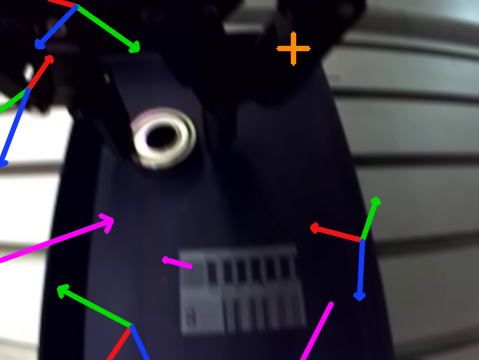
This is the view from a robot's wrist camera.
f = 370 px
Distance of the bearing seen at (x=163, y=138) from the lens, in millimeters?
179 millimeters

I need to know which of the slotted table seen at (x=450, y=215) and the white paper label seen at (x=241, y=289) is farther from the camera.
the slotted table

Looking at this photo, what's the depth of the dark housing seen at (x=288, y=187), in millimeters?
169 millimeters

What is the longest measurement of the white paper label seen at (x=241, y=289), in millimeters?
51 millimeters

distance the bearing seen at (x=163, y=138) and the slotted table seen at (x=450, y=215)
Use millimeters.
155 millimeters

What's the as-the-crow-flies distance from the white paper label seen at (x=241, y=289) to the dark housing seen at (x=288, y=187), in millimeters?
53 millimeters

